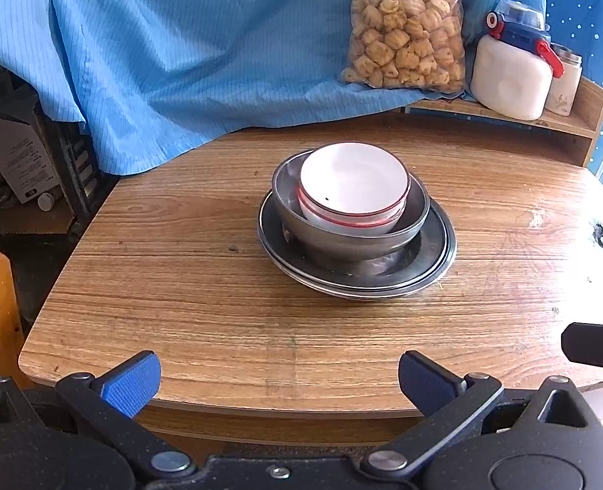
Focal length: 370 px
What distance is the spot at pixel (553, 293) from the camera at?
28.7 centimetres
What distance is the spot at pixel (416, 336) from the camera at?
25.8 centimetres
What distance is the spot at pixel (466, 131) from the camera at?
53.7 centimetres
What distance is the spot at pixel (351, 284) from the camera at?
25.2 centimetres
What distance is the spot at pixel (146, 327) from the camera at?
25.7 centimetres
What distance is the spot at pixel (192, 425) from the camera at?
23.3 centimetres
